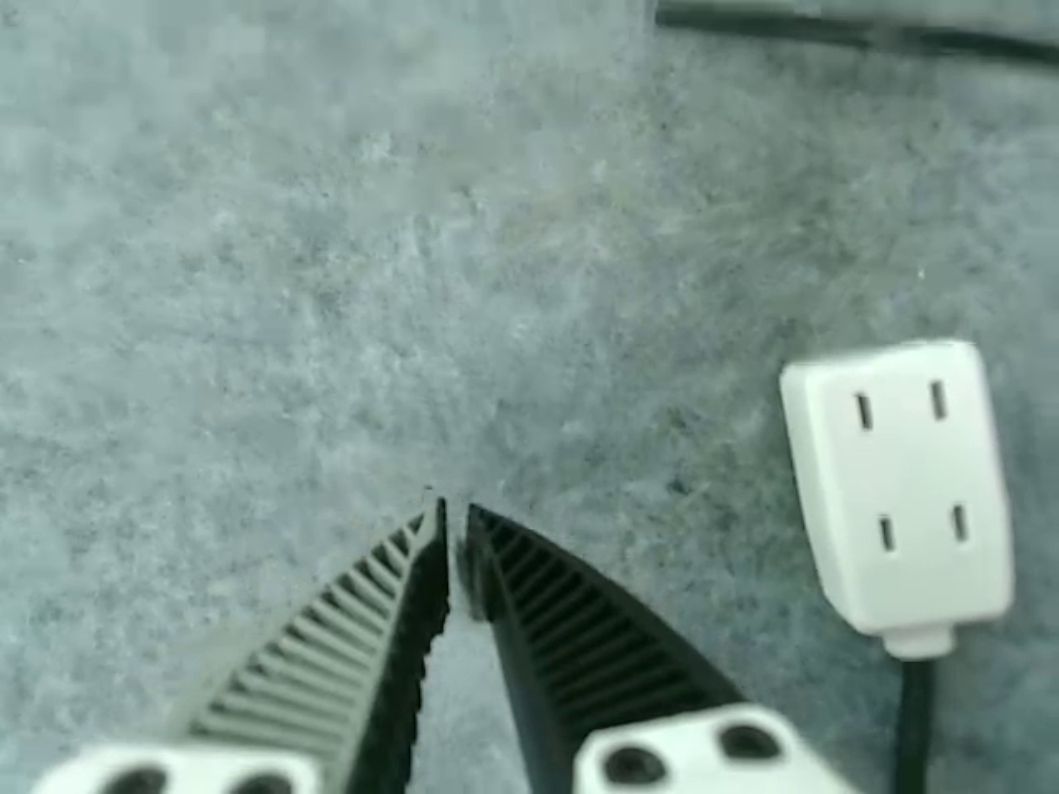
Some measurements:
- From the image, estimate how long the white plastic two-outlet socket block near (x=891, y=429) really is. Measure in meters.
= 0.06
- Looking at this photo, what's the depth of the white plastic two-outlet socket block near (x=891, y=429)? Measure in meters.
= 0.13
